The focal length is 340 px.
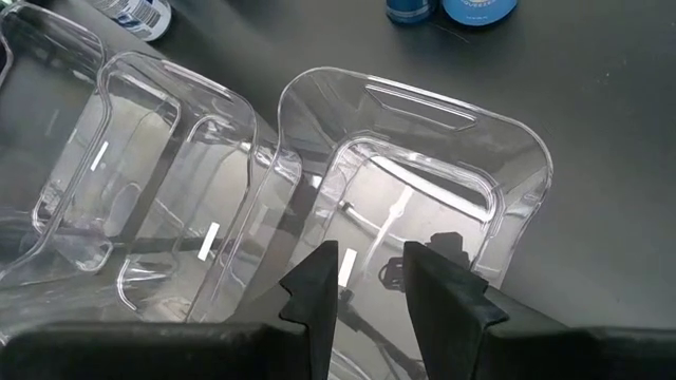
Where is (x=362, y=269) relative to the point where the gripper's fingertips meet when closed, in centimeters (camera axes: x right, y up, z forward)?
(1.0, -5.0, 19.5)

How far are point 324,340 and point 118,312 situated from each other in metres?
0.395

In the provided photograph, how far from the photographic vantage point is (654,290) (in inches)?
9.58

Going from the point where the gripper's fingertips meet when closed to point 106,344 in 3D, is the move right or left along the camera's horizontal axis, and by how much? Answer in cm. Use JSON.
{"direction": "left", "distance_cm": 3.5}

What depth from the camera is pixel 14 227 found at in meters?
0.445

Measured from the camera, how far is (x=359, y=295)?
302 millimetres

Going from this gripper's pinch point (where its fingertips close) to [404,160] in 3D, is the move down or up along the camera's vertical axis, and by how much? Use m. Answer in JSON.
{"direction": "up", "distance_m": 0.047}

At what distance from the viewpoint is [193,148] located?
0.379 m

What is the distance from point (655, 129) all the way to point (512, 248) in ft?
0.455

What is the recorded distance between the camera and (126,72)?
356 millimetres

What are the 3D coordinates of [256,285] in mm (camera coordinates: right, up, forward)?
(-80, -90, 331)

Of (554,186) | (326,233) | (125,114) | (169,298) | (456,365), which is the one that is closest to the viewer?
(456,365)

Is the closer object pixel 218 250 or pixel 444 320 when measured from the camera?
pixel 444 320

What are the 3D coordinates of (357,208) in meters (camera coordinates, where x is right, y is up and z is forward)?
(0.016, -0.015, 0.315)

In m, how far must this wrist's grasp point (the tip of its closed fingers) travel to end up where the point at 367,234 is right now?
0.201

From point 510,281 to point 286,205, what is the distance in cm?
20.6

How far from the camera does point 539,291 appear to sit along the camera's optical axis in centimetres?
26.3

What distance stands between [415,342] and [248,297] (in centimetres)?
15.9

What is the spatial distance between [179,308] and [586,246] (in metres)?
0.373

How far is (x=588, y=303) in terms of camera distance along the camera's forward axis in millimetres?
253

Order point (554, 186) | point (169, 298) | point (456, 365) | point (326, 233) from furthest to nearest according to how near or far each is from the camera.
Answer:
point (169, 298) → point (326, 233) → point (554, 186) → point (456, 365)

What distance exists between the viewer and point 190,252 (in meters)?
0.358

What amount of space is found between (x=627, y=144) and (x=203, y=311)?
15.73 inches

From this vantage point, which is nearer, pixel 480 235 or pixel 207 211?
pixel 480 235

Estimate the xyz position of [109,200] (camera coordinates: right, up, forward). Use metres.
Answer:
(-0.273, -0.009, 0.404)

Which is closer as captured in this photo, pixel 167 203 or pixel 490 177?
pixel 490 177

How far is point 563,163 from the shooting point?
0.895ft
